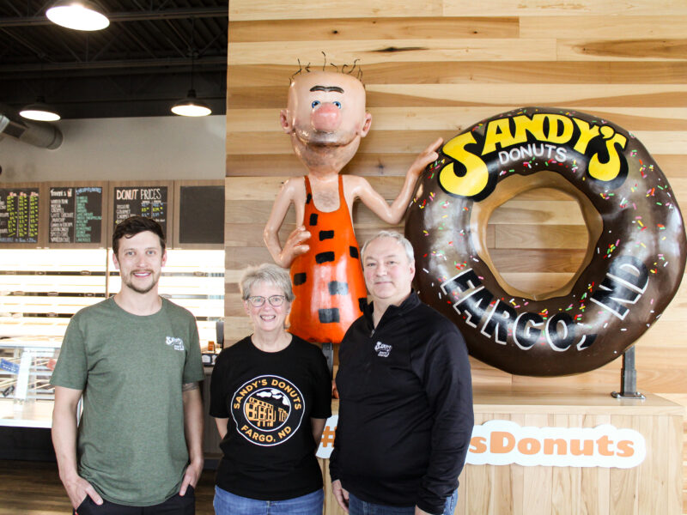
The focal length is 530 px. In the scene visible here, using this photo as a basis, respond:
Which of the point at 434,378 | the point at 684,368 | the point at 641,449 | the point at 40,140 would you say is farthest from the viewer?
the point at 40,140

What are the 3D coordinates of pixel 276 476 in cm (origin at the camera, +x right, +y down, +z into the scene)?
(-16, 53, 130)

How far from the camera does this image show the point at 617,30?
2.23 metres

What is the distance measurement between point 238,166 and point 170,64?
142 inches

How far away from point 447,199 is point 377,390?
33.2 inches

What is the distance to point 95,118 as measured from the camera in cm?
584

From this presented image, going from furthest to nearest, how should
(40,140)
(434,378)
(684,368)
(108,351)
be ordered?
(40,140)
(684,368)
(108,351)
(434,378)

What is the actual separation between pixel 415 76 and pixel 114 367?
5.30 ft

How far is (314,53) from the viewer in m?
2.27

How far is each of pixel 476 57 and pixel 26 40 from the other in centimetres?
454

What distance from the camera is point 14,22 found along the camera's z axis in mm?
4320

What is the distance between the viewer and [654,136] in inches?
86.3

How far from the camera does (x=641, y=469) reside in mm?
1784

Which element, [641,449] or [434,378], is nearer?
[434,378]

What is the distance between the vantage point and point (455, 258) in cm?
182

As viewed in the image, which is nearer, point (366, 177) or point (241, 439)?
point (241, 439)

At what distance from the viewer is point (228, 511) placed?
1.32 metres

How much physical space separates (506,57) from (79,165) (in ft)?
16.6

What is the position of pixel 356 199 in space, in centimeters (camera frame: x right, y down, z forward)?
(5, -23, 210)

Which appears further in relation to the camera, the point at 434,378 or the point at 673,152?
the point at 673,152

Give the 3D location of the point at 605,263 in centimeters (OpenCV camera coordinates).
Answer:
(88, 2, 180)

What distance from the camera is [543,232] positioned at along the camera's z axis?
2.17 meters

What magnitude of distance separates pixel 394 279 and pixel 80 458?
98 cm
